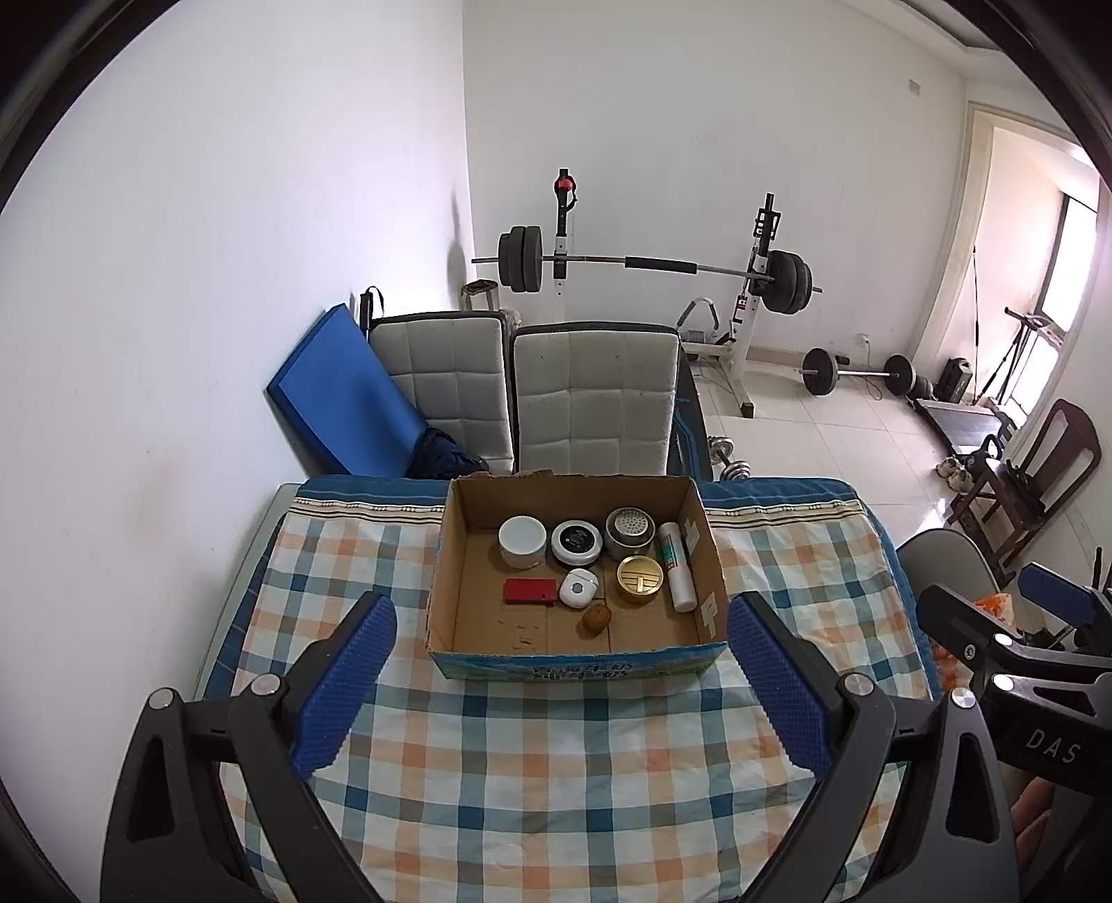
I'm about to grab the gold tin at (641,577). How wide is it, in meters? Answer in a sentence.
The span of the gold tin at (641,577) from edge to edge is 0.067 m.
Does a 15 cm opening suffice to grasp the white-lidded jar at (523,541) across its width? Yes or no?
Yes.
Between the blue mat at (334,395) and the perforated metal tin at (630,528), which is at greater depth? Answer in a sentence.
Of the blue mat at (334,395) and the perforated metal tin at (630,528), the camera is farther from the blue mat.
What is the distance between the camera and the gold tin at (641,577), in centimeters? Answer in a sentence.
In this image, the depth of the gold tin at (641,577) is roughly 55.0 cm.
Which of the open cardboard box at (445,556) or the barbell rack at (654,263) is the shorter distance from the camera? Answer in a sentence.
The open cardboard box at (445,556) and the barbell rack at (654,263) differ in depth, and the closer of them is the open cardboard box.
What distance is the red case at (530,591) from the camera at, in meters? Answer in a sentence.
From the viewpoint of this photo, the red case at (530,591) is 0.558 m away.
